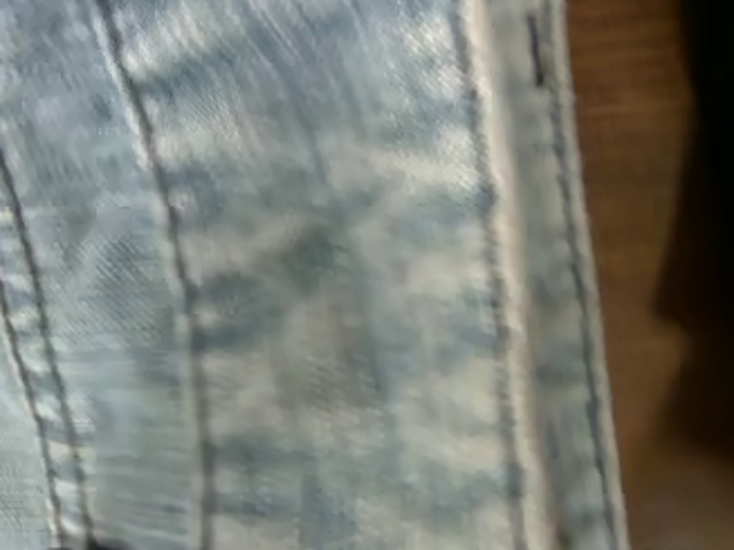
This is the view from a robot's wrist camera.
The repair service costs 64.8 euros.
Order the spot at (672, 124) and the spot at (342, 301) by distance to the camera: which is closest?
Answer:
spot at (342, 301)
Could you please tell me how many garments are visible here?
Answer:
There is one garment in view.
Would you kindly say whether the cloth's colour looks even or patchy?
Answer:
The cloth's colour looks patchy, with lighter and darker areas.
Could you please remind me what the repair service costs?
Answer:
The repair service costs 64.8 euros.
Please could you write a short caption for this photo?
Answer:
Close-up of stitched light-blue denim
